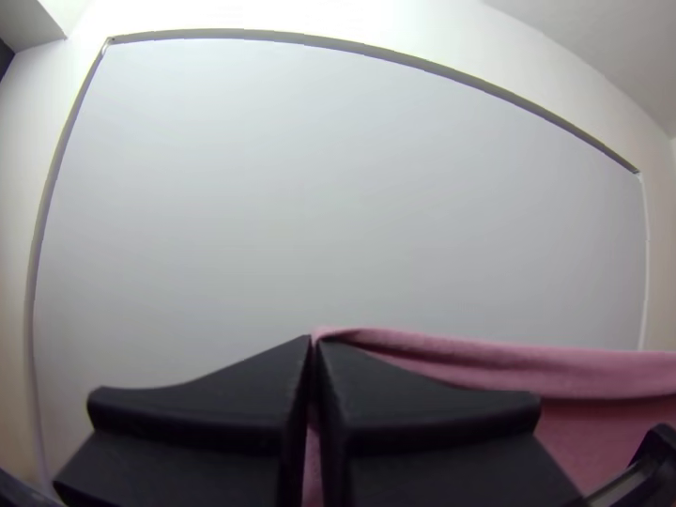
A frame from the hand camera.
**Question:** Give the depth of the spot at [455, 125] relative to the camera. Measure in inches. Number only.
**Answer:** 22.2

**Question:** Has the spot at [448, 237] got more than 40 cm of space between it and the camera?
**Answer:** yes

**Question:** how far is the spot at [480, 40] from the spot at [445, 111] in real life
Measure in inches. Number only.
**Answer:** 10.8

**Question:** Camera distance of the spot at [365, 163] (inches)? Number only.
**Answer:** 21.1

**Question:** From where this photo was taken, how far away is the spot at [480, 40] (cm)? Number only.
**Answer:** 60.1

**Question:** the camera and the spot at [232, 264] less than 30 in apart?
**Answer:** yes

